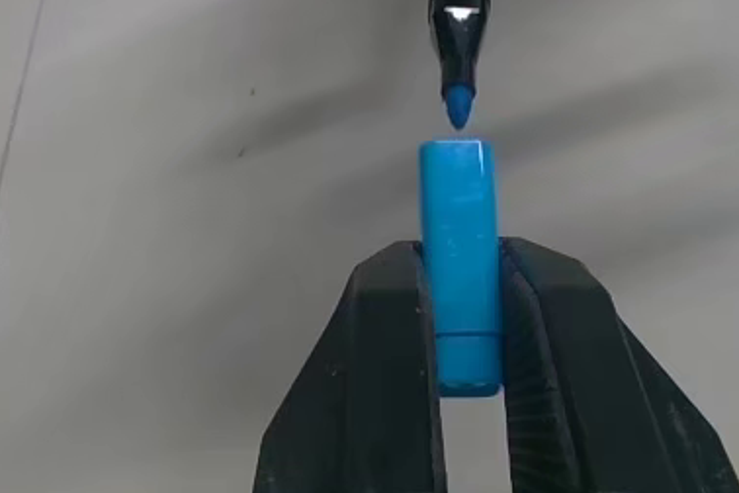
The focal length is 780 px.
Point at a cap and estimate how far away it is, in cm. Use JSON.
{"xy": [456, 259], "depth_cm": 9.6}
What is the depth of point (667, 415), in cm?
6.8
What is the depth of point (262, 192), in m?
0.219
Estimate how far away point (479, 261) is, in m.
0.096
